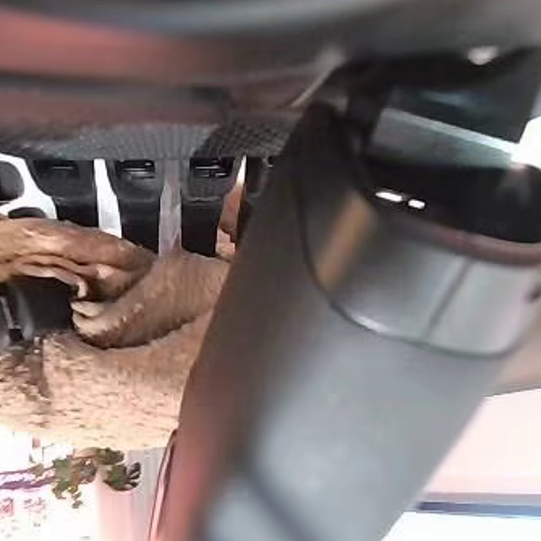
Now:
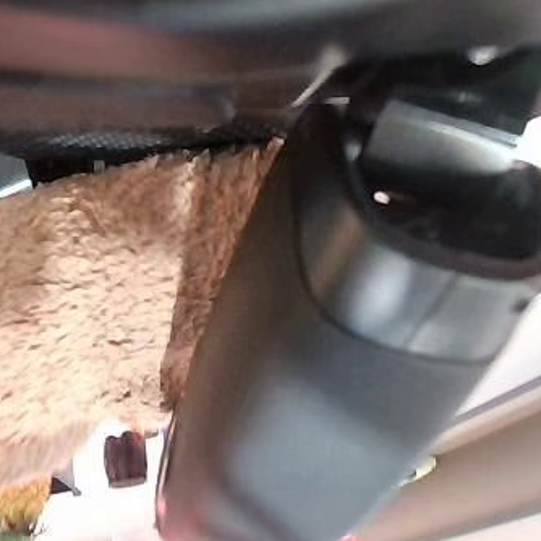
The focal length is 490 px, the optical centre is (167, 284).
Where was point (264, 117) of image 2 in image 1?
on the gripper
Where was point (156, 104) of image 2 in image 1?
on the gripper
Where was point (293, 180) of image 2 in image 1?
on the gripper
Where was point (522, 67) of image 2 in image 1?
on the gripper
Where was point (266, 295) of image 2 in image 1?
on the gripper
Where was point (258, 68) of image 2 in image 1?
on the gripper
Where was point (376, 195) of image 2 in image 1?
on the gripper
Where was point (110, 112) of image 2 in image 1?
on the gripper
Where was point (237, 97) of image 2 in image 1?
on the gripper
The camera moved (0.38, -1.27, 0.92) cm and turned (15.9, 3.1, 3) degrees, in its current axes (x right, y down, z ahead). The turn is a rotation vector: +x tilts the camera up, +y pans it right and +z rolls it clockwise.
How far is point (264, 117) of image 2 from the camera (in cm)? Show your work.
Match in image 1: it moves with the camera, so can't triangulate
Estimated depth ~ 7.3 cm
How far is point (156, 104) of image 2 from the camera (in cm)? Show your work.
Match in image 1: it moves with the camera, so can't triangulate
Estimated depth ~ 6.6 cm
